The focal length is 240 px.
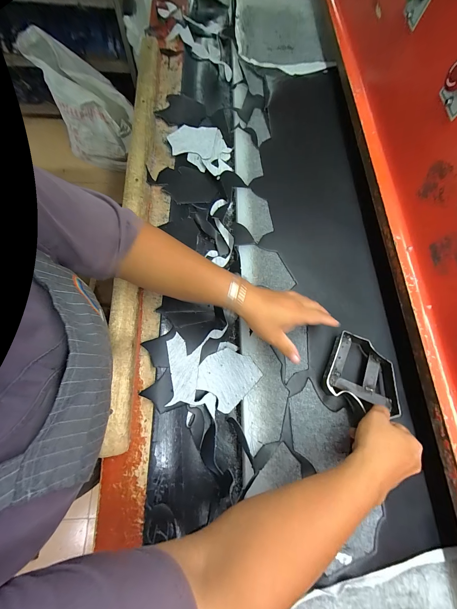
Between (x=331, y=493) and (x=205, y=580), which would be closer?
(x=205, y=580)

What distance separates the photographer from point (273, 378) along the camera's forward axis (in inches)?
16.25

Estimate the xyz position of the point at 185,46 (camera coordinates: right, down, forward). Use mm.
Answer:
(-114, -679, 638)

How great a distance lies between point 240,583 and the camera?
212 millimetres

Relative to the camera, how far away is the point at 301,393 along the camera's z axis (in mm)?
406

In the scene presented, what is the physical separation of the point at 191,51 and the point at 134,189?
47.7 centimetres

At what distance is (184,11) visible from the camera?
0.641 meters

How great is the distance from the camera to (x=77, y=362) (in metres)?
0.200

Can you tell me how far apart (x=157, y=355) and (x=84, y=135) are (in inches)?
58.23

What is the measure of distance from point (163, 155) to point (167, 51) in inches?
12.35

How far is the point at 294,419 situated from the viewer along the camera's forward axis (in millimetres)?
393

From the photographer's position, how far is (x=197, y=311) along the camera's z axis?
1.522ft

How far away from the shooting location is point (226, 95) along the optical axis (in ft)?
2.050

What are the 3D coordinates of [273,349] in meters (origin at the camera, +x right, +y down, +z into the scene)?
(0.079, 0.079, 0.428)

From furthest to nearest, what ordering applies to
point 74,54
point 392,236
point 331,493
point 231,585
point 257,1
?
point 74,54
point 257,1
point 392,236
point 331,493
point 231,585

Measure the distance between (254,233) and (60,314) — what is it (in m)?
0.383

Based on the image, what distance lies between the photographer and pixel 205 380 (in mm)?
428

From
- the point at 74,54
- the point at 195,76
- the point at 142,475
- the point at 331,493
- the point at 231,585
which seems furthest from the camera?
the point at 74,54

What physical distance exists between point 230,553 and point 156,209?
540mm

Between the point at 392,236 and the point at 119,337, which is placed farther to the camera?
the point at 392,236

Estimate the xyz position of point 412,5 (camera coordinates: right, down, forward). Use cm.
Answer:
(30.3, -49.4, 40.0)

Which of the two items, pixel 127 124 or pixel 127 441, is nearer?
pixel 127 441

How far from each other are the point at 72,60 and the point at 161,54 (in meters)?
0.969
